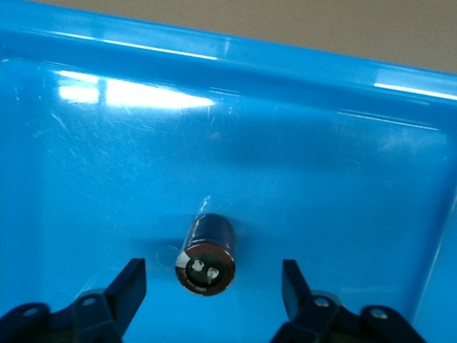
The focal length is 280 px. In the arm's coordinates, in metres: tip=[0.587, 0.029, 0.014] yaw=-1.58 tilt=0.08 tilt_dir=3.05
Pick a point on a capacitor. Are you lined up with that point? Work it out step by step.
Capacitor: pixel (207, 254)
Where the gripper would land: (213, 279)
Error right in the image ≈ 0.000 m
Error up in the image ≈ 0.027 m
Image right, in the arm's axes = (cos(yaw), sin(yaw)) = (cos(-1.58), sin(-1.58)) = (-0.009, -1.000)
Image up, in the arm's axes = (-sin(yaw), cos(yaw)) = (1.000, -0.009)
Move = error right · image right + error up · image up = 0.000 · (-0.009, -1.000) + 0.027 · (1.000, -0.009) = (0.027, 0.000) m
Target = tip + move = (0.587, 0.029) + (0.027, 0.000) = (0.614, 0.029) m
Length of the move = √(0.027² + 0.000²) = 0.027 m
Lined up (within 0.02 m)? 0.027 ≥ 0.02, so no
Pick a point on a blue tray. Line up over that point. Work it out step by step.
Blue tray: pixel (343, 186)
Where the gripper would land: (213, 279)
Error right in the image ≈ 0.082 m
Error up in the image ≈ 0.052 m
Image right, in the arm's axes = (cos(yaw), sin(yaw)) = (cos(-1.58), sin(-1.58)) = (-0.009, -1.000)
Image up, in the arm's axes = (-sin(yaw), cos(yaw)) = (1.000, -0.009)
Move = error right · image right + error up · image up = 0.082 · (-0.009, -1.000) + 0.052 · (1.000, -0.009) = (0.051, -0.082) m
Target = tip + move = (0.587, 0.029) + (0.051, -0.082) = (0.638, -0.053) m
Length of the move = √(0.051² + (-0.082)²) = 0.097 m
Lined up to begin with (within 0.02 m)? 0.097 ≥ 0.02, so no
